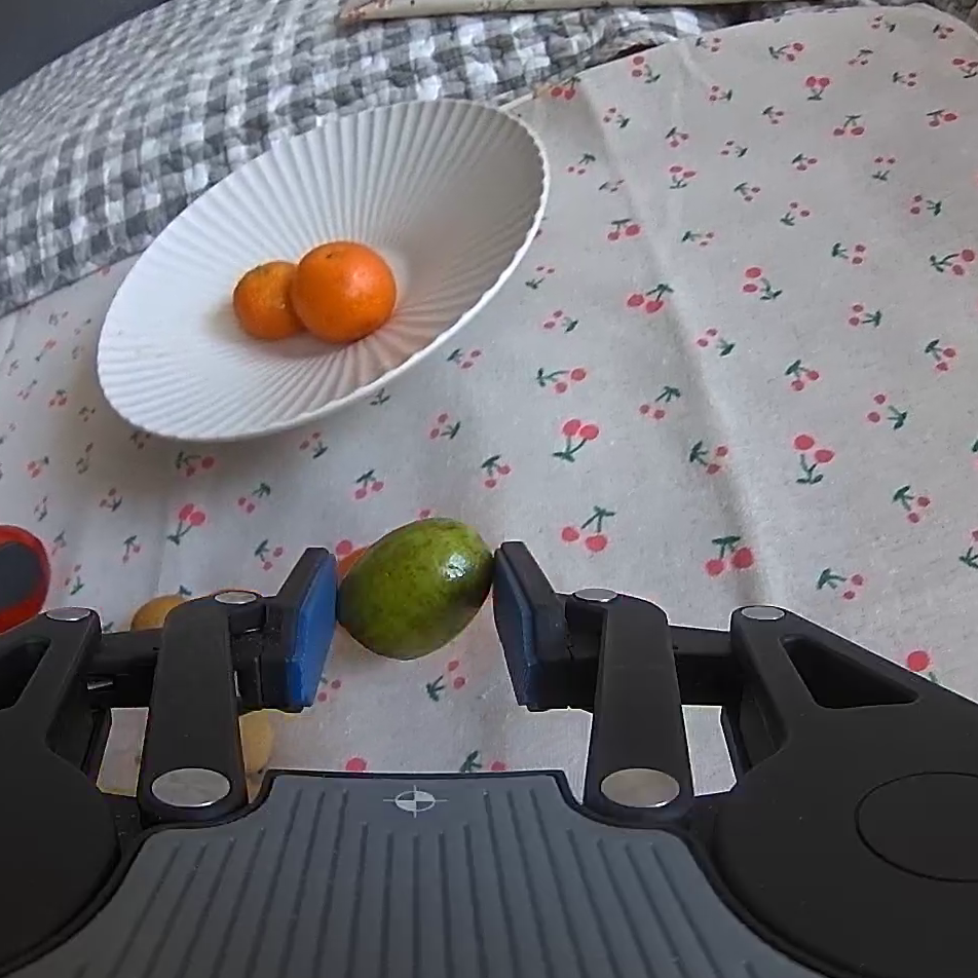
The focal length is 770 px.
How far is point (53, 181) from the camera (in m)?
0.485
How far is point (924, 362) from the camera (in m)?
0.208
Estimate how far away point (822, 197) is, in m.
0.272
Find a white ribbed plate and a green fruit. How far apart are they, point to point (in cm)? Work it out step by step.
White ribbed plate: at (442, 186), depth ~ 34.7 cm
Green fruit: at (418, 585), depth ~ 12.9 cm
Gap in the image plane ~ 12.5 cm
Depth gap = 34.7 - 12.9 = 21.8 cm
Distance = sqrt(gap in the image plane**2 + depth gap**2) = sqrt(12.5**2 + 21.8**2) = 25.1 cm
